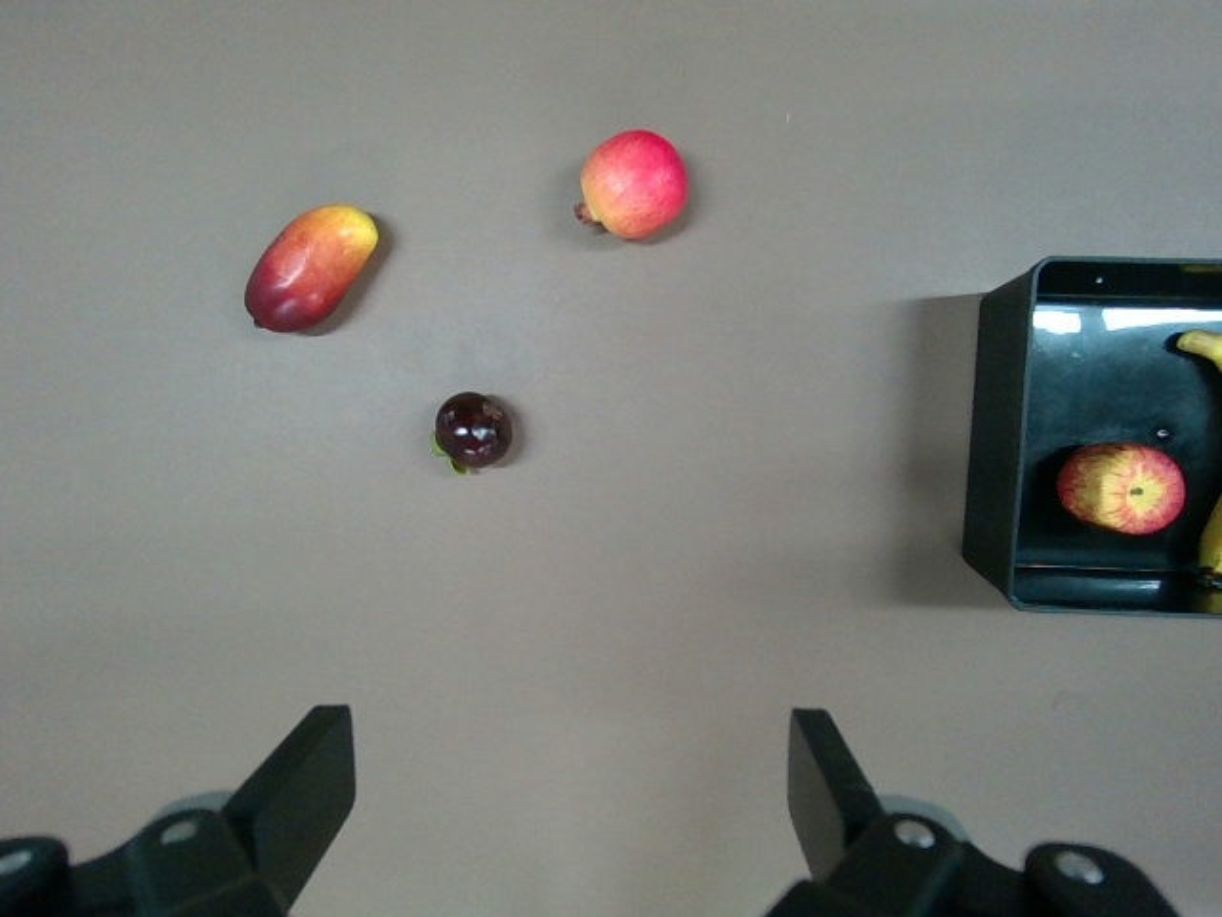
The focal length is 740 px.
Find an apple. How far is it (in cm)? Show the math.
Pixel: (1121, 488)
Edge pixels: (1120, 442), (1120, 532)
Apparent span = 532 - 442 = 90 px
Real span ≈ 6.7 cm
Distance from the camera = focal length * real span / apparent span = 740 * 6.7 / 90 = 55.1 cm
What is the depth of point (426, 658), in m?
0.644
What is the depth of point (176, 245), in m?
0.620
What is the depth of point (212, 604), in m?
0.650
